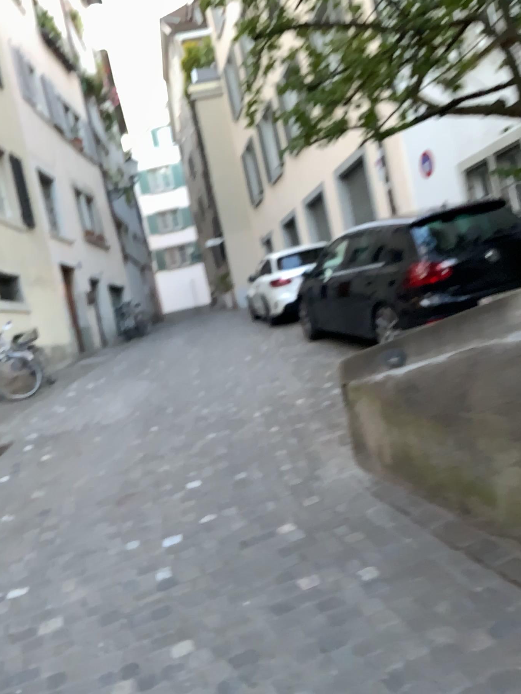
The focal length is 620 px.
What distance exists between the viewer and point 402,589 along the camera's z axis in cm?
230

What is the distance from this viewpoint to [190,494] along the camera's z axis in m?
3.62

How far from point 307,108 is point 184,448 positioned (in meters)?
2.47

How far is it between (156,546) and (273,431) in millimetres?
1507

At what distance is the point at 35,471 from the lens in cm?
470

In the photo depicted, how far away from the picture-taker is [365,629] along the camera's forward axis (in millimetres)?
2134

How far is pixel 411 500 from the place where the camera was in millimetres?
2929

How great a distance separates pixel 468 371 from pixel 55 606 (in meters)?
2.06

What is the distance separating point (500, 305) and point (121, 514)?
237cm

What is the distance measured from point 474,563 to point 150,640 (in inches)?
49.8

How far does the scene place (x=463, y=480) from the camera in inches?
106

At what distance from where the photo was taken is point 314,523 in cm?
293

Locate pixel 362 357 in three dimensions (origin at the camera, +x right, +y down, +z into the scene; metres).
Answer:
(0.55, 0.06, 3.32)

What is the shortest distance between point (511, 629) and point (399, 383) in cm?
128

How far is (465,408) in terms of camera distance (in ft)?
8.58

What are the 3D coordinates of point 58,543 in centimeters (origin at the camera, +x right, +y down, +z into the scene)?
(-109, 107, 336)

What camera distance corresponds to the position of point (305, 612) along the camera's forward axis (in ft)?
7.54

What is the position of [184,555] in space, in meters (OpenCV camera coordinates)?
(-0.36, 0.98, 2.91)
